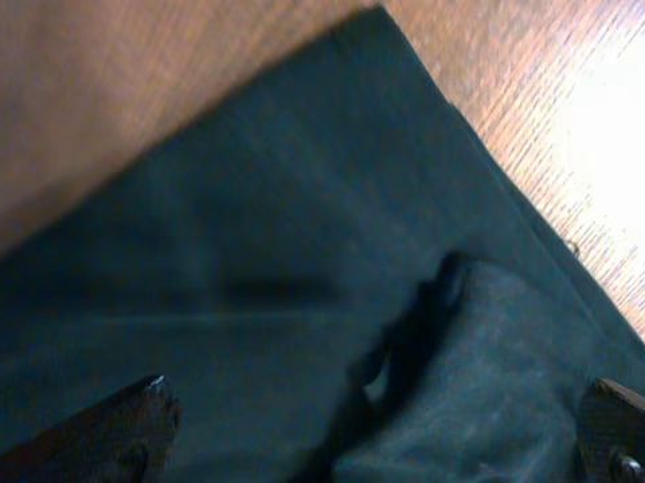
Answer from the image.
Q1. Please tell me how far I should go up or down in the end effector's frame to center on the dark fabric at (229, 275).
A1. 2.1 cm down.

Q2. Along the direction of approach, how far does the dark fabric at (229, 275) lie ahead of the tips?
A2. ~9.3 cm.

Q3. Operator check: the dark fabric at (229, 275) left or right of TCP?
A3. Left.

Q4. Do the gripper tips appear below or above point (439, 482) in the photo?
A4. Above.

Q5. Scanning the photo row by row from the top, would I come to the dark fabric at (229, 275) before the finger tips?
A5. Yes.

